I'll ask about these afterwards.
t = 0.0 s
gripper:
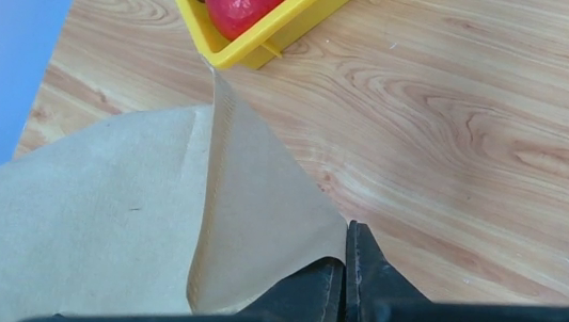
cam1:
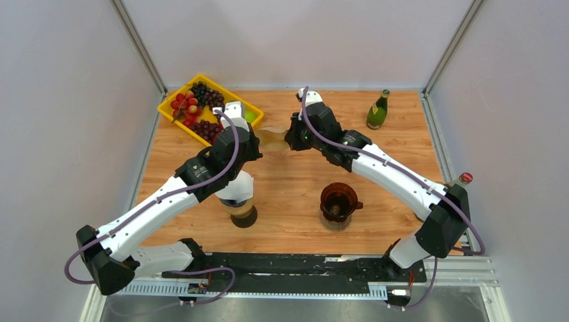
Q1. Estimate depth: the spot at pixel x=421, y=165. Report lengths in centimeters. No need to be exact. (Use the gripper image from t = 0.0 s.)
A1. 37

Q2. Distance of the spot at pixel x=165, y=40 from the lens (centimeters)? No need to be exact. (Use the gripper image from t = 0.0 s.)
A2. 53

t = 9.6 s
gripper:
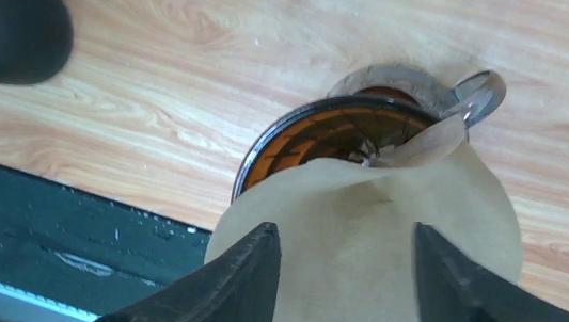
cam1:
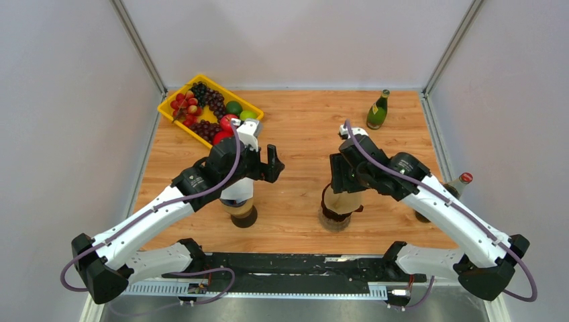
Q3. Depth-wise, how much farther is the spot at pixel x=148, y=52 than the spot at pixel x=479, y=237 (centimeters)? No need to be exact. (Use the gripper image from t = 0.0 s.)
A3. 20

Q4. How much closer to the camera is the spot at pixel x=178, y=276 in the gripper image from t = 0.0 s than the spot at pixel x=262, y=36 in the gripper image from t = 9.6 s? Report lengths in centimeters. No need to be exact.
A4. 23

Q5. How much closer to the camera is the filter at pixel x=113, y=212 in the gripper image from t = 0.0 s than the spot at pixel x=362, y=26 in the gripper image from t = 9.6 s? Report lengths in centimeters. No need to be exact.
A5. 19

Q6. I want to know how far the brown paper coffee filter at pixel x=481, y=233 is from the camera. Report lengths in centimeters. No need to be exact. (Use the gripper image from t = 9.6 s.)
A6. 14

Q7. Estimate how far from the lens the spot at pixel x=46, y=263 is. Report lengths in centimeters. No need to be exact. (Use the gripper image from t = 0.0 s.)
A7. 13

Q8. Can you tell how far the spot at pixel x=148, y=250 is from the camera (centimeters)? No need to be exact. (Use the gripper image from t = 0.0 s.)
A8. 12

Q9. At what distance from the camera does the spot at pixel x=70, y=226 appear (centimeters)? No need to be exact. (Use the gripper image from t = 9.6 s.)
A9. 43

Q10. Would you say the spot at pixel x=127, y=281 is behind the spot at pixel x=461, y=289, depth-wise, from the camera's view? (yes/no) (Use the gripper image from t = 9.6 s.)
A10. Yes.

